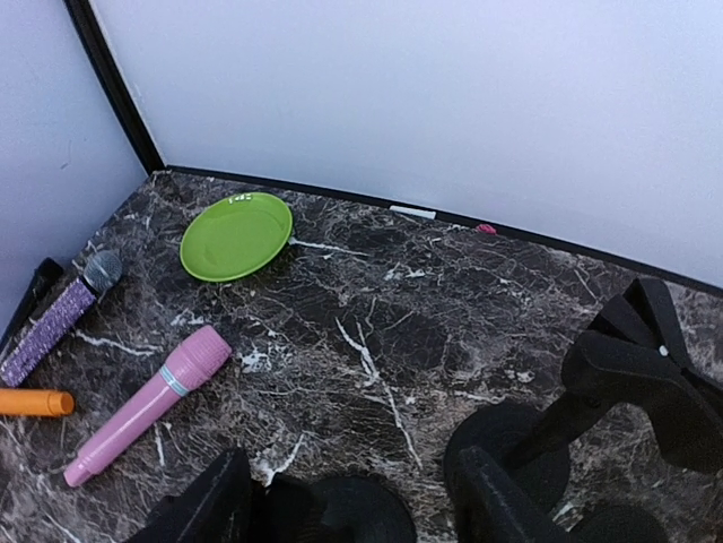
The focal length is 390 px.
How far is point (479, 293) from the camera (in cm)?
38.7
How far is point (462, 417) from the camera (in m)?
0.310
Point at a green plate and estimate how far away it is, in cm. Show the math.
Pixel: (237, 236)
Edges: (182, 263), (289, 210)
Size in the image = √((289 - 182)² + (263 - 210)²) = 119 px
Actual size ≈ 15.0 cm
Distance = focal length · actual size / size in the image = 390 · 15.0 / 119 = 49.2 cm
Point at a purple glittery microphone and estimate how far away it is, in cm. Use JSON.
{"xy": [104, 268], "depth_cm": 43.3}
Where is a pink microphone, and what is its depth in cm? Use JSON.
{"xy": [197, 359], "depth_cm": 33.5}
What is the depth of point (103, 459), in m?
0.295
